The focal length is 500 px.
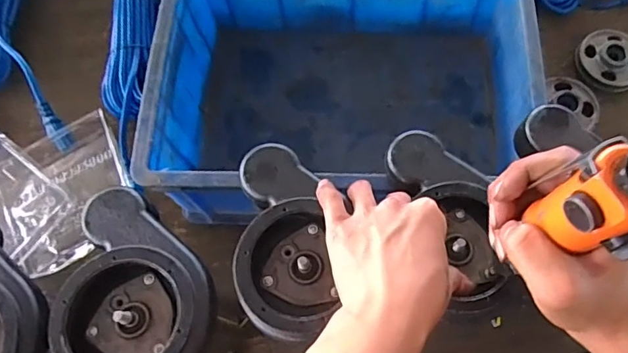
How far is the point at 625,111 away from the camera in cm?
64.2

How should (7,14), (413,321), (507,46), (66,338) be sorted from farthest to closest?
1. (7,14)
2. (507,46)
3. (66,338)
4. (413,321)

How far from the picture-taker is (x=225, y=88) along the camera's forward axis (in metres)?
0.698

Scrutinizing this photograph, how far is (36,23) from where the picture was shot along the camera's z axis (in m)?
0.749

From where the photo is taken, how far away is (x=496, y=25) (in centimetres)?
62.5

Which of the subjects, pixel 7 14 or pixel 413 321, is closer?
pixel 413 321

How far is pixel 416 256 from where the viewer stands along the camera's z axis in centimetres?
32.1

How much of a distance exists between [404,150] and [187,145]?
288 mm

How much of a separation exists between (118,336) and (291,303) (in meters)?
0.141

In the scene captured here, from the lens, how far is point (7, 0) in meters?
0.734

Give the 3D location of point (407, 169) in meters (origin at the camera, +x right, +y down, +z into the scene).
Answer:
(0.083, -0.006, 0.432)

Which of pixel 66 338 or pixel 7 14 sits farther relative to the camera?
pixel 7 14

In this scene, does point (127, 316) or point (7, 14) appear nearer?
point (127, 316)

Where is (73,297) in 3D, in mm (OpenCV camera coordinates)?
(-186, 95, 414)

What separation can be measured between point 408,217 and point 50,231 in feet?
1.519

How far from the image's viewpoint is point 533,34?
51.8 cm

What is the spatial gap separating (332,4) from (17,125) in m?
0.437

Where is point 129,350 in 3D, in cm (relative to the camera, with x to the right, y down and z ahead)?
(-14.6, 14.0, 41.8)

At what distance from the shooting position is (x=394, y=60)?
2.294 feet

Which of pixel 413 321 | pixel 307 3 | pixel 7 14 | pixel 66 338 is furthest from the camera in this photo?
pixel 7 14

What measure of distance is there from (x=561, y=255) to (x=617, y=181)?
6.0 centimetres

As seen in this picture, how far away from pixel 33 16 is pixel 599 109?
781 mm

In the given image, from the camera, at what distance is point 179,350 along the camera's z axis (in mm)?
388
